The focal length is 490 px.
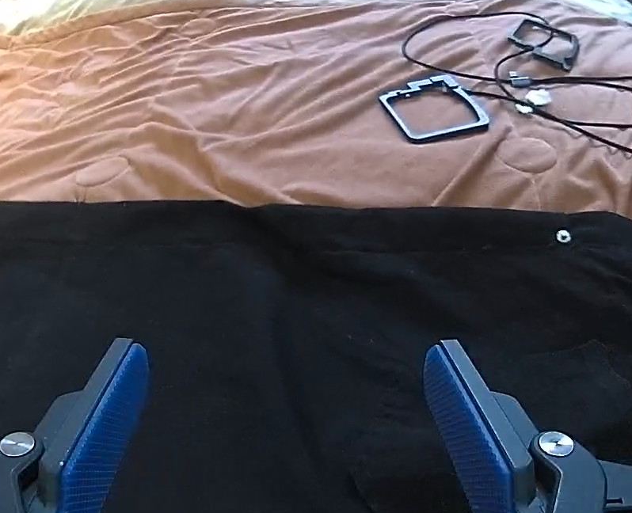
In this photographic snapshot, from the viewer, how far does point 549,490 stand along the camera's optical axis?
7.1cm

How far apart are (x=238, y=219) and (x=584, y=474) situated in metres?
0.325

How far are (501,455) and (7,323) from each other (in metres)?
0.364

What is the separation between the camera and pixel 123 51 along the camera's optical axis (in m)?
0.607

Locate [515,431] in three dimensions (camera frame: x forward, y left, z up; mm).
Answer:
(83, -37, -32)

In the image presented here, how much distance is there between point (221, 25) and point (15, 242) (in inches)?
16.24

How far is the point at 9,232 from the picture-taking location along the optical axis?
1.266 feet

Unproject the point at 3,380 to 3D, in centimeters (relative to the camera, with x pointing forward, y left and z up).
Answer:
(29.4, 21.5, -9.0)

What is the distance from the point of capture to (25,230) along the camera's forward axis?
15.22 inches

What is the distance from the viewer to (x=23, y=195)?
437mm

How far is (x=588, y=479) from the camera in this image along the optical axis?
69mm

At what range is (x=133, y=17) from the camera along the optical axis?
2.209ft

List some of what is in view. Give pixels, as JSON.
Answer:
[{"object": "orange quilt", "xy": [212, 99]}]

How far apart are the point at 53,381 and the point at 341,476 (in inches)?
7.70

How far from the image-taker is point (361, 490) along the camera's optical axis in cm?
24.4
